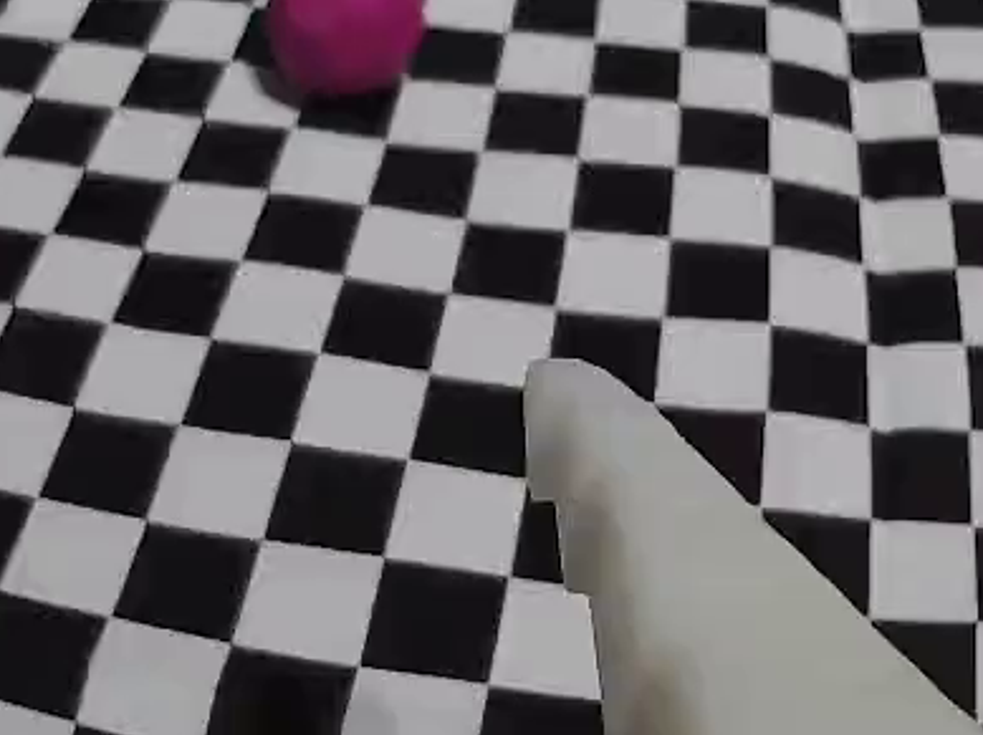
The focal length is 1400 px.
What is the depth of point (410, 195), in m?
0.278
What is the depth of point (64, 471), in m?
0.228
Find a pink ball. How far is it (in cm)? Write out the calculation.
Position in the image: (347, 3)
Edge pixels: (269, 17), (423, 17)
Size in the image = 423 - 269 = 154 px
Actual size ≈ 3.2 cm
Distance from the camera = focal length * actual size / size in the image = 1400 * 3.2 / 154 = 29.1 cm
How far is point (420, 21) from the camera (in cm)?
29.0
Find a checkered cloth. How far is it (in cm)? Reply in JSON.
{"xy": [751, 125], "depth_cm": 28.9}
